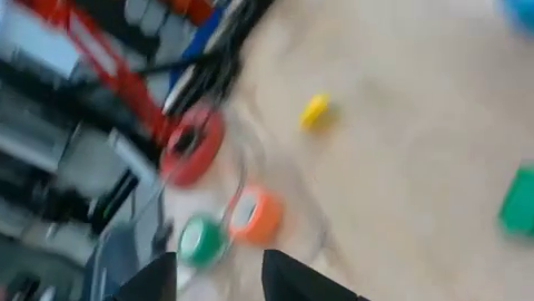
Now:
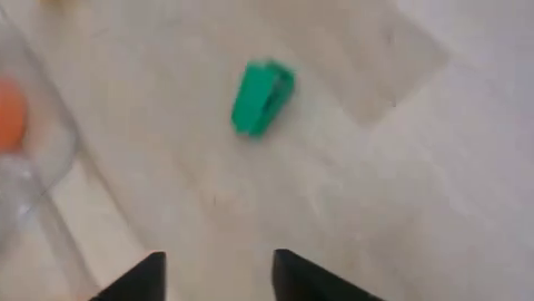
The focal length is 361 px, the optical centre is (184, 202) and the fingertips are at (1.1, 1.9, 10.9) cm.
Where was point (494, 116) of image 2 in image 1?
out of view
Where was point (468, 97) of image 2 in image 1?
out of view
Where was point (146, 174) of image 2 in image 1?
[391, 267]
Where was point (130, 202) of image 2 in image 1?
[371, 292]
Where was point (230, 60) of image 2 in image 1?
[497, 167]
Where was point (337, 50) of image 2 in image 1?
out of view
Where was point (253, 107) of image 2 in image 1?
[527, 210]
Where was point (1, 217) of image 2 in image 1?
[246, 295]
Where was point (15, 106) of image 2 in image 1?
[274, 208]
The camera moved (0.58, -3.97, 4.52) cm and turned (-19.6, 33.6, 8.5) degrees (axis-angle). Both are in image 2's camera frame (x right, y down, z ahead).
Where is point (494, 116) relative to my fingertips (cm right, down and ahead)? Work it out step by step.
In image 1: out of view, so can't triangulate
Depth by eye ≈ 15.4 cm
Right of the camera ≈ 13.4 cm
Down from the camera ≈ -3.7 cm
Offset = (right, down, depth) - fingertips = (13.4, -3.7, 15.4) - (1.1, 1.9, 10.9) = (12.3, -5.6, 4.5) cm
Would the fingertips close on that exact spot? no
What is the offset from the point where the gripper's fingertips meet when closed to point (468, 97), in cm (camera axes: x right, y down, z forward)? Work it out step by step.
In image 1: out of view, so can't triangulate
Depth by eye ≈ 15.9 cm
Right of the camera ≈ 12.7 cm
Down from the camera ≈ -4.7 cm
Offset = (right, down, depth) - fingertips = (12.7, -4.7, 15.9) - (1.1, 1.9, 10.9) = (11.6, -6.6, 5.0) cm
Would the fingertips close on that exact spot? no
